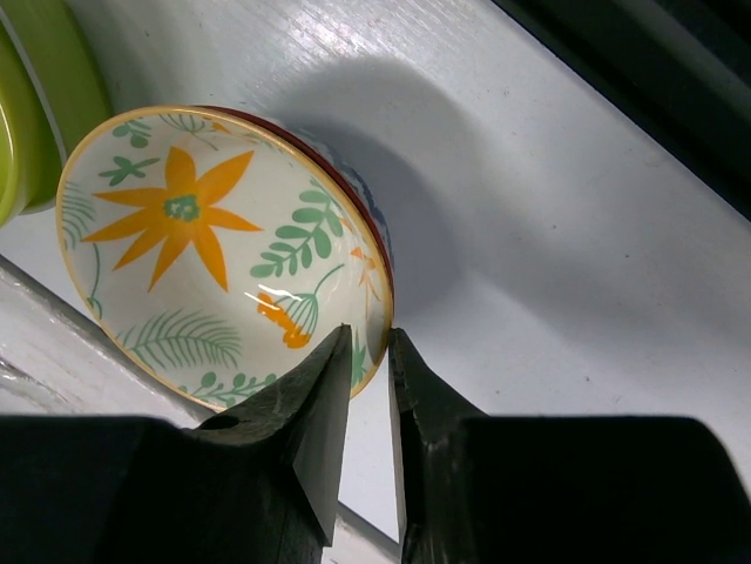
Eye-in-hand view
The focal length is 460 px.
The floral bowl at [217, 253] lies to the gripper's left.
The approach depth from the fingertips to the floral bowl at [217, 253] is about 48 mm.
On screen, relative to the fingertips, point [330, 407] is lower.
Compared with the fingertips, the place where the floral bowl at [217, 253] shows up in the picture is higher.
